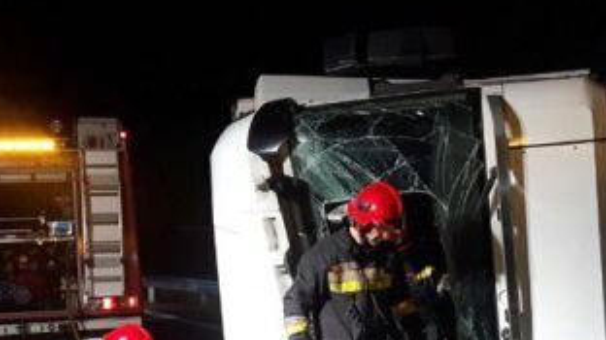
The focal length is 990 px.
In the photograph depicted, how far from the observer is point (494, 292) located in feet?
16.8

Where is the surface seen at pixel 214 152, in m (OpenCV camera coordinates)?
(-0.52, -0.10, 6.12)

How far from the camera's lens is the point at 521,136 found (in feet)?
16.0

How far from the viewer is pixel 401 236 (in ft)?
16.9

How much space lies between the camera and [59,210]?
1210cm

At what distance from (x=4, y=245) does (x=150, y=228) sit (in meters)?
18.4

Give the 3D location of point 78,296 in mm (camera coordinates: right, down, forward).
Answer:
(-2498, 1435, 11466)

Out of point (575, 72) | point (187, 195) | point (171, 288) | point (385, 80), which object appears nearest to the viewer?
point (575, 72)

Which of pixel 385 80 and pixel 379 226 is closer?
pixel 379 226

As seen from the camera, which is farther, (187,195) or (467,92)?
(187,195)

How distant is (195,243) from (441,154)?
19.6 m

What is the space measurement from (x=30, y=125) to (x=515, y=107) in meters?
7.84

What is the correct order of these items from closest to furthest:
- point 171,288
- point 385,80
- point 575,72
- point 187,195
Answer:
point 575,72 < point 385,80 < point 171,288 < point 187,195

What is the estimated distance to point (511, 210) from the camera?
16.0 ft

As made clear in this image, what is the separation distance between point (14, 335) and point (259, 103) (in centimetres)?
650

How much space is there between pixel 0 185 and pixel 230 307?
265 inches

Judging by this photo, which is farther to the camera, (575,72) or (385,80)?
(385,80)

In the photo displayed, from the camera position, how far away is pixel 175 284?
787 inches

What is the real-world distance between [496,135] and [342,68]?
204 cm

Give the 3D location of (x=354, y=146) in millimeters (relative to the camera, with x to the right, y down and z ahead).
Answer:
(302, -134, 5766)

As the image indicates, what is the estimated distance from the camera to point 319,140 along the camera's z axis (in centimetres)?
569

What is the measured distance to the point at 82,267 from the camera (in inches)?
452

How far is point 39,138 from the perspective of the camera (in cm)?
1162
